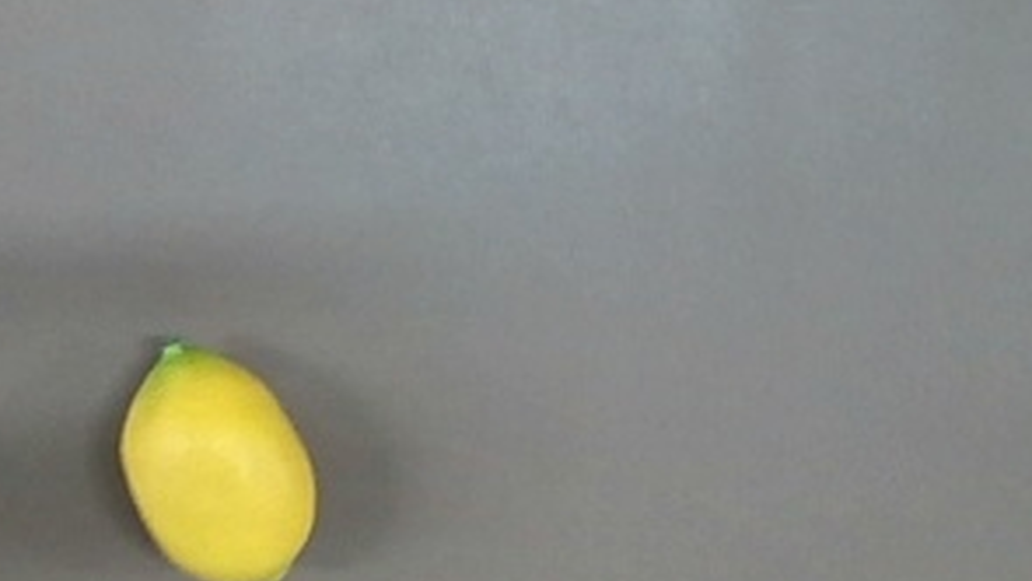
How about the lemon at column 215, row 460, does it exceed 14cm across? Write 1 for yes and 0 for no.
0
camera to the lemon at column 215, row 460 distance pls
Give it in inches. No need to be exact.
Its depth is about 18in.
